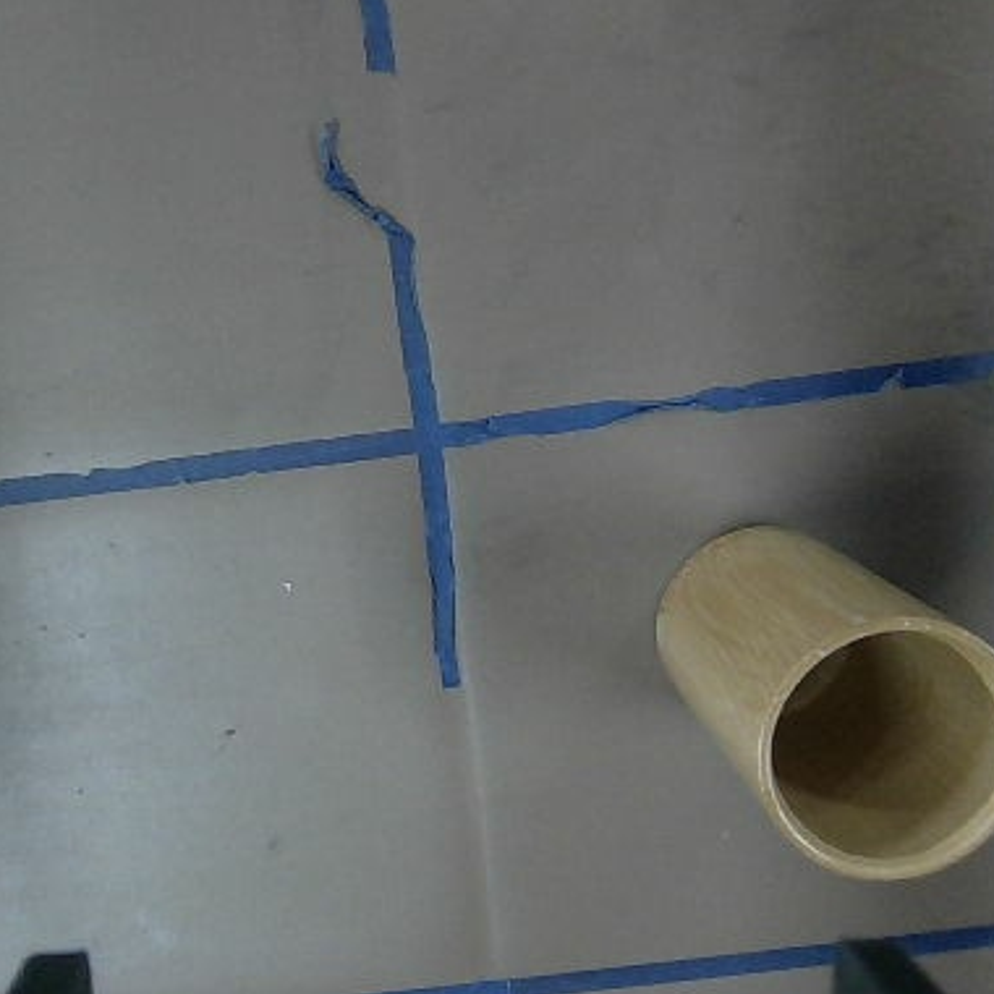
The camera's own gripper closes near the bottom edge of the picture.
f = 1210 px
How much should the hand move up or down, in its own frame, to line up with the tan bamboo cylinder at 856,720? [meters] For the arm to point straight at the tan bamboo cylinder at 856,720, its up/down shift in the end effector's frame is 0.037 m down.
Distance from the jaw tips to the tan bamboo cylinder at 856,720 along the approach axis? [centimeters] The tan bamboo cylinder at 856,720 is 28.4 cm ahead.
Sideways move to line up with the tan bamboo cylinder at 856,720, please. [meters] Roughly 0.168 m to the right for the tan bamboo cylinder at 856,720.
